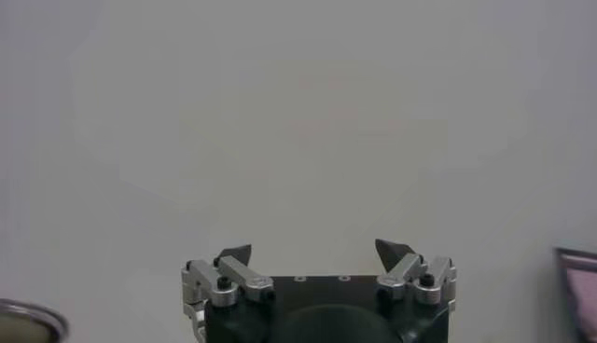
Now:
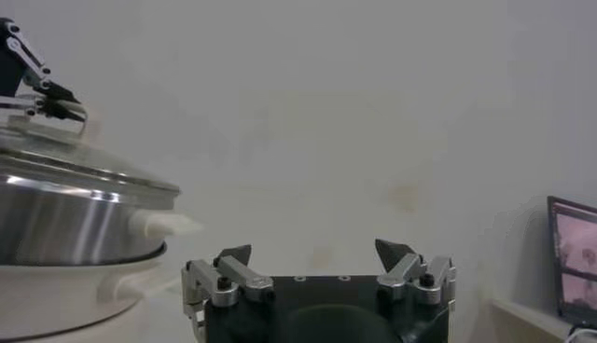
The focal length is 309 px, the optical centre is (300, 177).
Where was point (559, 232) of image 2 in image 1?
[575, 293]
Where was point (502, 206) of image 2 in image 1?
[502, 264]
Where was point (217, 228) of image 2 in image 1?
[170, 330]
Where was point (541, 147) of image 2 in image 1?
[535, 189]
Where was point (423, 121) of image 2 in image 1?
[393, 177]
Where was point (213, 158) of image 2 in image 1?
[160, 247]
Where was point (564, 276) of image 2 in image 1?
out of view
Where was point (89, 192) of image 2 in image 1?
out of view
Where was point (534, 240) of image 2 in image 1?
[548, 301]
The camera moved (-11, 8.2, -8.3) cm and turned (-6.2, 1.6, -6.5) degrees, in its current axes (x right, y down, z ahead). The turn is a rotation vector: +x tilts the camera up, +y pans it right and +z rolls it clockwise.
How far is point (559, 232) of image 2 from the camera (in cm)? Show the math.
Match in image 1: (575, 293)
Lens distortion: small
Without the rotation = (575, 293) rotated by (6.2, -1.6, 6.5) degrees = (538, 282)
Disparity in y = 282 - 232 = 50 px
Pixels from centre = 282 - 177 = 105 px
Depth = (focal length * move down - pixels from centre * move ahead) / disparity = (309 * 8.2 - 105 * (-8.3)) / 50 = (2533.8 - (-871.5)) / 50 = 3405.3 / 50 = 68.1 cm
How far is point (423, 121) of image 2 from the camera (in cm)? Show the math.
Match in image 1: (393, 177)
Lens distortion: small
Without the rotation = (393, 177) rotated by (6.2, -1.6, 6.5) degrees = (385, 154)
Disparity in x = 385 - 423 = -38 px
Pixels from centre = 385 - 300 = 85 px
Depth = (focal length * move right - pixels from centre * move ahead) / disparity = (309 * (-11) - 85 * (-8.3)) / (-38) = (-3399 - (-705.5)) / (-38) = -2693.5 / (-38) = 70.9 cm
